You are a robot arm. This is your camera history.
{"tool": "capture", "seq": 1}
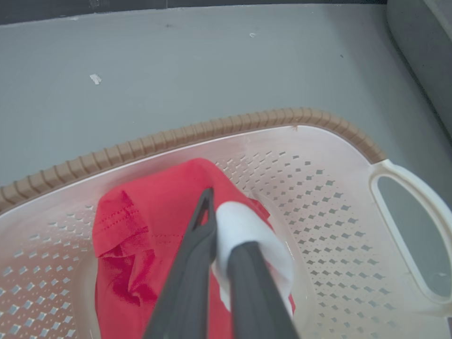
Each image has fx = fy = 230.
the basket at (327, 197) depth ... 19.4 cm
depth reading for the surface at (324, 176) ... 18.6 cm
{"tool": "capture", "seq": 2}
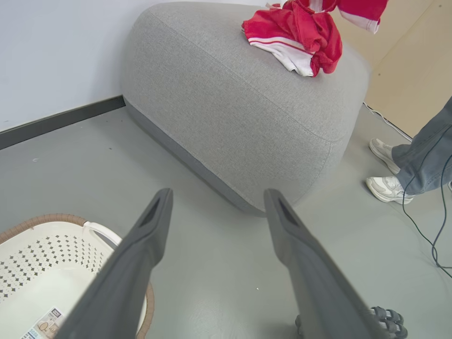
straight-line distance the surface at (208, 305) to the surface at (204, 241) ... 13.7 cm
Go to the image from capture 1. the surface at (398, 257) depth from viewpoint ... 15.8 cm
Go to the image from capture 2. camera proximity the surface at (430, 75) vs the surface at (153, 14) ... the surface at (153, 14)
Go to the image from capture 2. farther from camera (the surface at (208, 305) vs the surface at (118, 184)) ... the surface at (118, 184)
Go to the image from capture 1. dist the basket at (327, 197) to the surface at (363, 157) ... 5.1 cm
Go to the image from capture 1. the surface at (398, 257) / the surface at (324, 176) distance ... 7.4 cm
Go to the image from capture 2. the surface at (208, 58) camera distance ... 43.1 cm
